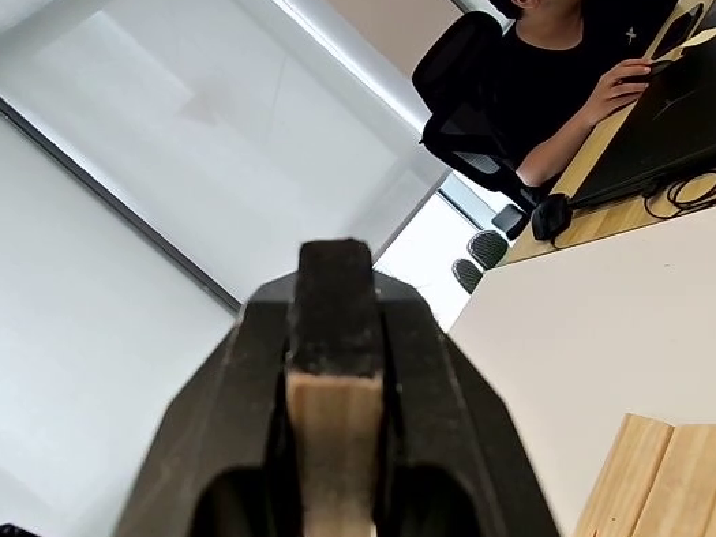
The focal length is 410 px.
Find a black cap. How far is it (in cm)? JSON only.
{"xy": [334, 299], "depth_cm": 7.5}
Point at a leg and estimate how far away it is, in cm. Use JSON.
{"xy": [334, 447], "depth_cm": 6.6}
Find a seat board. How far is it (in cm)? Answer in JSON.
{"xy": [678, 476], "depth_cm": 24.2}
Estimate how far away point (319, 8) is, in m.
1.59
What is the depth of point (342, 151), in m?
1.80
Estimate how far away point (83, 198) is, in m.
1.49
